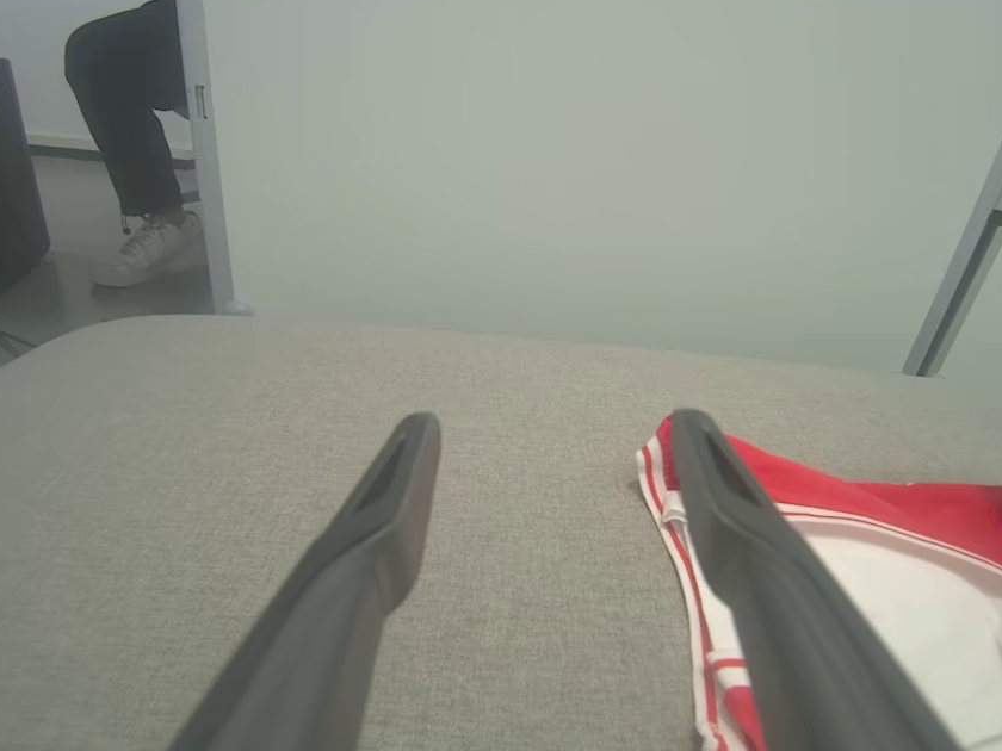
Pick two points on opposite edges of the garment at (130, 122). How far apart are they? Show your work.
Real size ~ 45.4 cm
Edges: (117, 13), (142, 215)
Size in pixels = sqrt((142 - 117)**2 + (215 - 13)**2) = 204 px
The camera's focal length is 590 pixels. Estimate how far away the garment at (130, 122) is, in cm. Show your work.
Distance from the camera = focal length * real size / size in pixels = 590 * 45.4 / 204 = 131.3 cm
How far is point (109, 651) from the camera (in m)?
0.200
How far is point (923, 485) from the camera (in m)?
0.334
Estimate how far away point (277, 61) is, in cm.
64.6
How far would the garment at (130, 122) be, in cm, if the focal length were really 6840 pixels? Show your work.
Distance from the camera = focal length * real size / size in pixels = 6840 * 45.4 / 204 = 1522.2 cm
